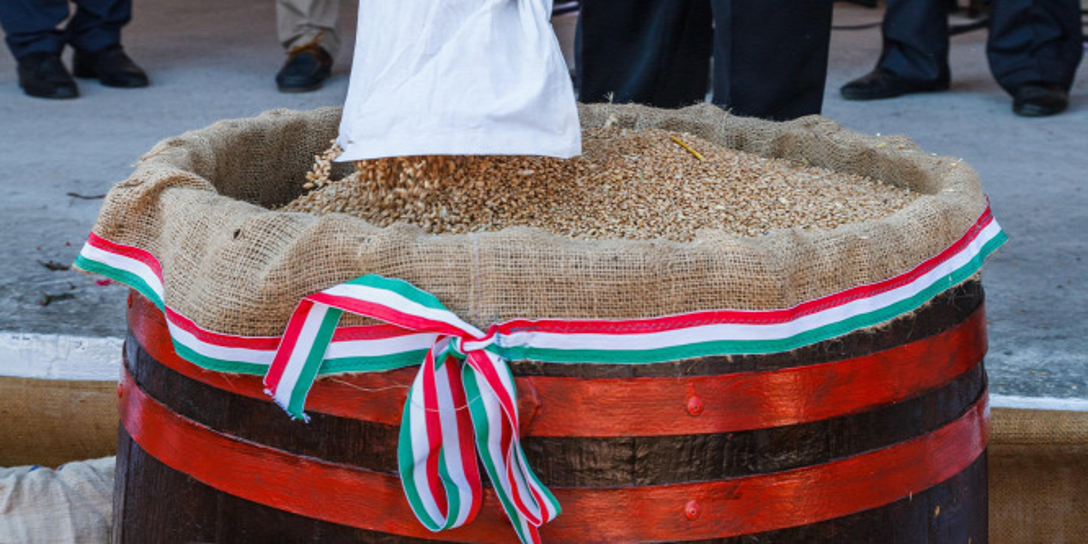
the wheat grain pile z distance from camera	1.71 m
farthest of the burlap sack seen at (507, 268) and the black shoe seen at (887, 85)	the black shoe
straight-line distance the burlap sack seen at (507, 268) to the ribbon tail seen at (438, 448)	0.15 m
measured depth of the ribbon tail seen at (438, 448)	1.35 m
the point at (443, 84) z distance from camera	1.64 m
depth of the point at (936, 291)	1.46 m
